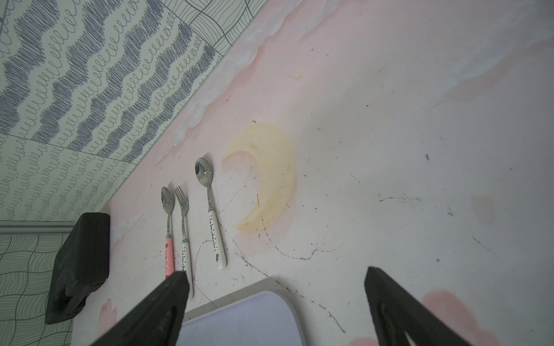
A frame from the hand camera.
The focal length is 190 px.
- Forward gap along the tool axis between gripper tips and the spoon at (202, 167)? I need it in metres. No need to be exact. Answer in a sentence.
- The approach depth from the fingertips to the spoon at (202, 167) is about 0.24 m.
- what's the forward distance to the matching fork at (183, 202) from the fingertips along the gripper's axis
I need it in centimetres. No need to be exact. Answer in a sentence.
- Moving straight along its axis, the tool tip reaches the level of the matching fork at (183, 202) after 24 cm.
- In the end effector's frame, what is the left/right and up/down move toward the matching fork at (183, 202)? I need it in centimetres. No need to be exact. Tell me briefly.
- Shift 18 cm left and 13 cm down.
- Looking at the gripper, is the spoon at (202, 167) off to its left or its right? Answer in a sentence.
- With the gripper as reference, the spoon at (202, 167) sits to the left.
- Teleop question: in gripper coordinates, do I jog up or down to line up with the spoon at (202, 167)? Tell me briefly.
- Shift down.
